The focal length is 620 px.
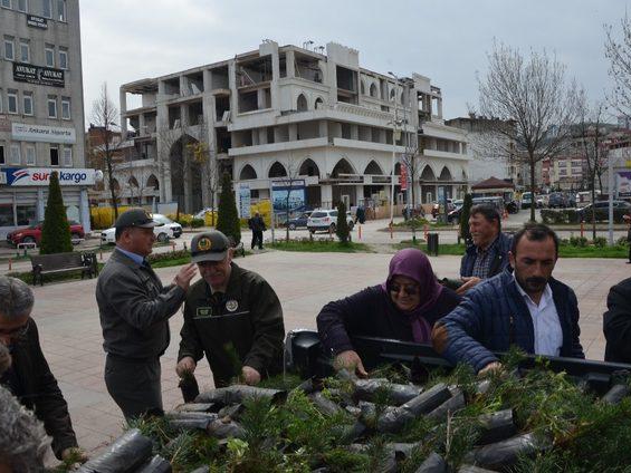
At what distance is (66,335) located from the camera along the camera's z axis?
33.3 ft

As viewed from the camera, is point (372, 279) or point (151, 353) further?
point (372, 279)

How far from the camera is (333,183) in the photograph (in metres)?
63.7

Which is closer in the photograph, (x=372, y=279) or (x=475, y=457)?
(x=475, y=457)

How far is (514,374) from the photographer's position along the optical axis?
2270 mm

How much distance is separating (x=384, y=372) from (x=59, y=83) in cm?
4244

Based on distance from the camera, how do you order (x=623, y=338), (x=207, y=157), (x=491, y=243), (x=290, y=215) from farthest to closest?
(x=207, y=157) → (x=290, y=215) → (x=491, y=243) → (x=623, y=338)

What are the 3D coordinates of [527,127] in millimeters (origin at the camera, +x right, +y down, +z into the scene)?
(9906, -5085, 28515)

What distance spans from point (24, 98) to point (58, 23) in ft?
18.3

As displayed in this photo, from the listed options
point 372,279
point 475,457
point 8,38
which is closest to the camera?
point 475,457

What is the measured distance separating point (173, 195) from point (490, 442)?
77993 mm

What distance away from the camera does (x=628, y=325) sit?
3.17 metres

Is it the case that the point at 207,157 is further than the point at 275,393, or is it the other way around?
the point at 207,157

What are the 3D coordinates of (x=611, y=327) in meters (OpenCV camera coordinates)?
(1.57, 0.48, 3.22)

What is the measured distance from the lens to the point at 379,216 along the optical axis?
5893 cm

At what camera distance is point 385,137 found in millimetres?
74500

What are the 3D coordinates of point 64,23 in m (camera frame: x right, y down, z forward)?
(-16.38, -13.88, 40.57)

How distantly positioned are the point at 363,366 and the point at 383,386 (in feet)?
2.65

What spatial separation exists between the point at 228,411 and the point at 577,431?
1.16m

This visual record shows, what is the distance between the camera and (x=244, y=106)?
7486 centimetres

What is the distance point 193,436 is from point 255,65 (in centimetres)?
7671

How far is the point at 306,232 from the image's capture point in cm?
4090

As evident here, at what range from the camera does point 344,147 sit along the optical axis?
65.7 meters
